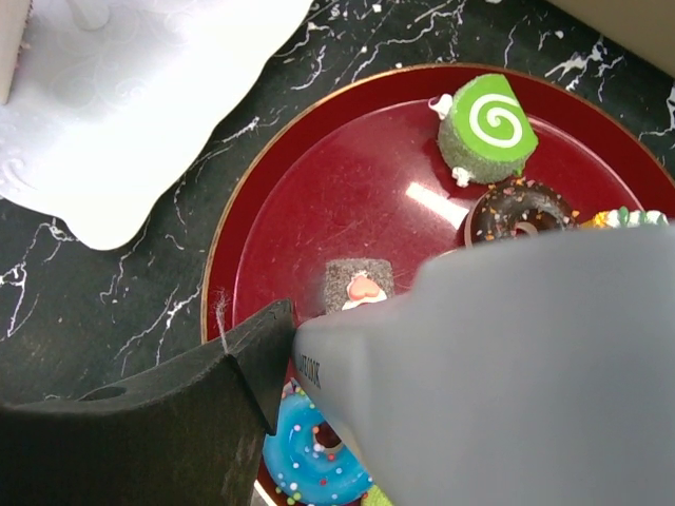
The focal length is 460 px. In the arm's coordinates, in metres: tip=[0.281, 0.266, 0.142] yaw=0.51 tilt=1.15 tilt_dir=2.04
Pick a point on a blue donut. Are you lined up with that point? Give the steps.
Blue donut: pixel (320, 477)
Spot straight below the gripper: (360, 344)
Error right in the picture ≈ -0.020 m
Error up in the picture ≈ -0.067 m
Picture right, in the arm's axes = (cos(yaw), sin(yaw)) = (cos(0.51), sin(0.51)) = (0.873, 0.488)
Picture up, in the arm's axes = (-sin(yaw), cos(yaw)) = (-0.488, 0.873)
Move = error right × picture right + error up × picture up = -0.020 × (0.873, 0.488) + (-0.067) × (-0.488, 0.873) = (0.015, -0.068) m
Goal = tip + move = (0.281, 0.266) + (0.015, -0.068) = (0.296, 0.198) m
Distance to move = √(0.015² + (-0.068)²) = 0.070 m
Lined up (within 0.02 m)? 0.070 ≥ 0.02, so no
